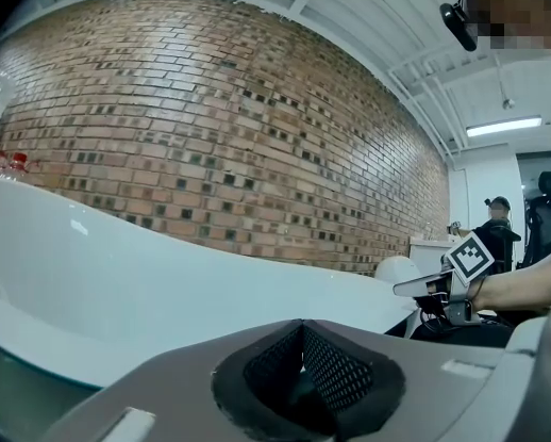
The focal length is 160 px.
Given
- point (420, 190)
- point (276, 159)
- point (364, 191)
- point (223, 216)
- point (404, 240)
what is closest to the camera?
point (223, 216)

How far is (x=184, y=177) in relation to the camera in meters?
0.632

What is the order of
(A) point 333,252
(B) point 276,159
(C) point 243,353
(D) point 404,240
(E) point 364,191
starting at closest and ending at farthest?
(C) point 243,353
(B) point 276,159
(A) point 333,252
(E) point 364,191
(D) point 404,240

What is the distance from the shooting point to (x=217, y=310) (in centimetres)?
52.8

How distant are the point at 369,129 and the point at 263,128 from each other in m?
0.898

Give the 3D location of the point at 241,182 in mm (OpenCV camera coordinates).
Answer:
(-151, -172, 717)

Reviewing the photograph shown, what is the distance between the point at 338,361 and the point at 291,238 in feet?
2.431

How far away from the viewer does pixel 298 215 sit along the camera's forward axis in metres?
0.813

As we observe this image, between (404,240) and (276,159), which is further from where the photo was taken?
(404,240)

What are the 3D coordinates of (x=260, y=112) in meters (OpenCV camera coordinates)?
(-0.088, -0.555, 0.751)

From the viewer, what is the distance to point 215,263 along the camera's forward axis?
0.609 metres

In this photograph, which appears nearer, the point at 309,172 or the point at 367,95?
the point at 309,172

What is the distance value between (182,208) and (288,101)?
2.585 ft

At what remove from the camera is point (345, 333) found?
0.073 meters

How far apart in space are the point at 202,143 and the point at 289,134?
1.430ft

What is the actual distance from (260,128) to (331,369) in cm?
88.0

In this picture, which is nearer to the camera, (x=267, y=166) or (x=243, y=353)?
(x=243, y=353)

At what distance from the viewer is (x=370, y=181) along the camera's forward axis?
1037 mm

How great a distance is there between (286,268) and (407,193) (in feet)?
4.718

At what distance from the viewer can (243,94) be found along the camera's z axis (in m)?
0.719

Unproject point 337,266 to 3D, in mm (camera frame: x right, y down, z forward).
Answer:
(374, 276, 901)

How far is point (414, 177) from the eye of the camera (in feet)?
4.408

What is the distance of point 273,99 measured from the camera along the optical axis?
779 millimetres
